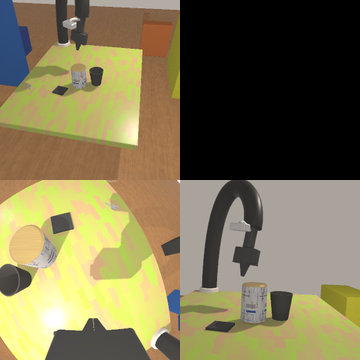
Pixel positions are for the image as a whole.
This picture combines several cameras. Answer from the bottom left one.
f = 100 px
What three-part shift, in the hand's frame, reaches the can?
Left by 0.100 meters, then up by 0.114 meters, then forward by 0.015 meters
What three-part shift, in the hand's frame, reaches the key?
Right by 0.072 meters, then up by 0.265 meters, then forward by 0.165 meters
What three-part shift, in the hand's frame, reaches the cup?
Left by 0.208 meters, then up by 0.046 meters, then forward by 0.075 meters
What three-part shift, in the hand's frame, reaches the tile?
Left by 0.079 meters, then up by 0.195 meters, then forward by 0.137 meters
